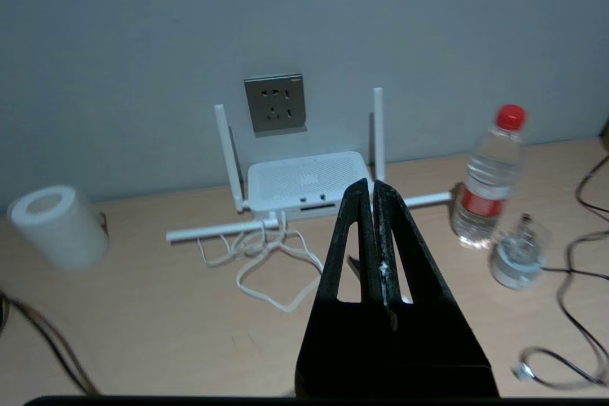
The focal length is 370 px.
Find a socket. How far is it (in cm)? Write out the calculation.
Location: (274, 92)
Endpoints: (249, 105), (304, 100)
Span in pixels = √((304 - 249)² + (105 - 100)²) = 55 px
Real span ≈ 8.8 cm
Depth = focal length · real span / span in pixels = 370 · 8.8 / 55 = 59.2 cm
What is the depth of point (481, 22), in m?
0.548
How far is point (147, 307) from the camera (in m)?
0.495
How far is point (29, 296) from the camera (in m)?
0.510
